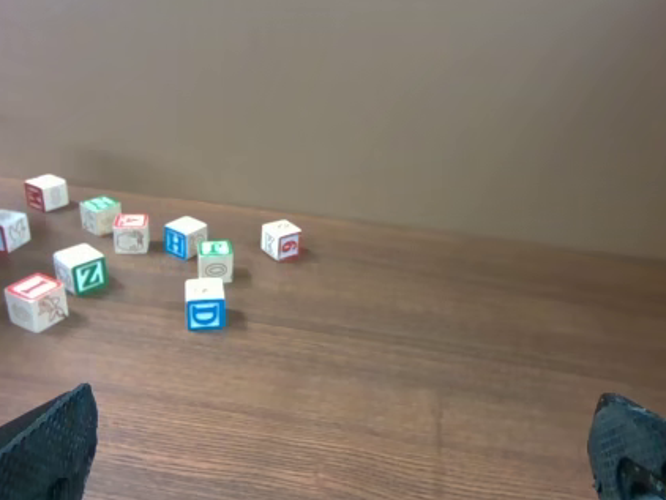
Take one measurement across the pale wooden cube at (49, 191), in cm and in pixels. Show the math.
True size ≈ 4.4 cm
Edges: (26, 198), (67, 187)
Size in pixels = sqrt((67 - 26)^2 + (198 - 187)^2) = 42 px
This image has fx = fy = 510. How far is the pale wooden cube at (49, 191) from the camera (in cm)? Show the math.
Depth = focal length * true size / size in pixels = 510 * 4.4 / 42 = 53.4 cm
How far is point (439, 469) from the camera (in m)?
0.306
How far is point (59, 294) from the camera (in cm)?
38.8
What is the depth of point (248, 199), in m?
0.632
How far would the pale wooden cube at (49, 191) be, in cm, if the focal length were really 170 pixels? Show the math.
Depth = focal length * true size / size in pixels = 170 * 4.4 / 42 = 17.8 cm
